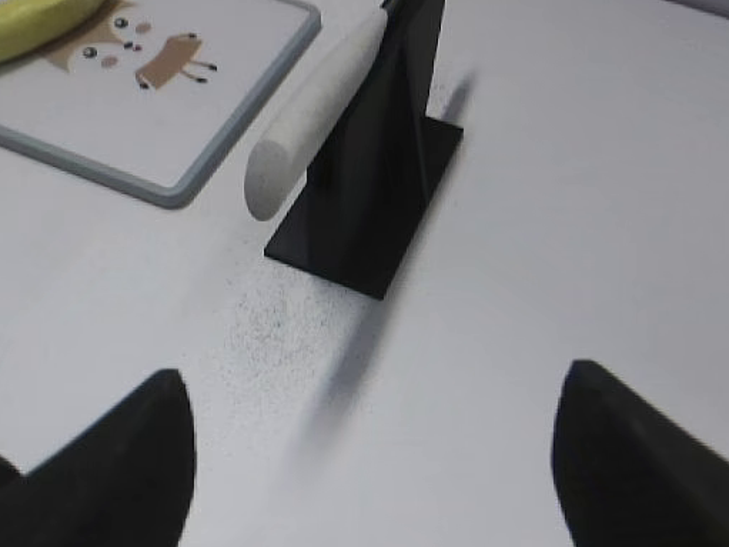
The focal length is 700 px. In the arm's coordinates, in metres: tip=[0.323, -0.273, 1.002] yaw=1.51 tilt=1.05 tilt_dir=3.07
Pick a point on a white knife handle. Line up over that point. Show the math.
White knife handle: pixel (296, 133)
Spot straight below the gripper: below the picture
Error right in the picture: about -0.028 m
Error up in the picture: about 0.157 m
Picture right, in the arm's axes = (cos(yaw), sin(yaw)) = (cos(1.51), sin(1.51)) = (0.061, 0.998)
Picture up, in the arm's axes = (-sin(yaw), cos(yaw)) = (-0.998, 0.061)
Move = error right * picture right + error up * picture up = -0.028 * (0.061, 0.998) + 0.157 * (-0.998, 0.061) = (-0.158, -0.018) m
Target = tip + move = (0.323, -0.273) + (-0.158, -0.018) = (0.165, -0.291) m
Distance to move = sqrt((-0.158)^2 + (-0.018)^2) = 0.159 m
Lined up before moving (within 0.02 m)? 0.159 >= 0.02, so no
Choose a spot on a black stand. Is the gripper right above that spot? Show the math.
Black stand: pixel (347, 230)
Spot straight below the gripper: below the picture
Error right in the picture: about -0.008 m
Error up in the picture: about 0.198 m
Picture right, in the arm's axes = (cos(yaw), sin(yaw)) = (cos(1.51), sin(1.51)) = (0.061, 0.998)
Picture up, in the arm's axes = (-sin(yaw), cos(yaw)) = (-0.998, 0.061)
Move = error right * picture right + error up * picture up = -0.008 * (0.061, 0.998) + 0.198 * (-0.998, 0.061) = (-0.198, 0.004) m
Target = tip + move = (0.323, -0.273) + (-0.198, 0.004) = (0.125, -0.269) m
Distance to move = sqrt((-0.198)^2 + 0.004^2) = 0.198 m
Lined up (within 0.02 m)? 0.198 >= 0.02, so no
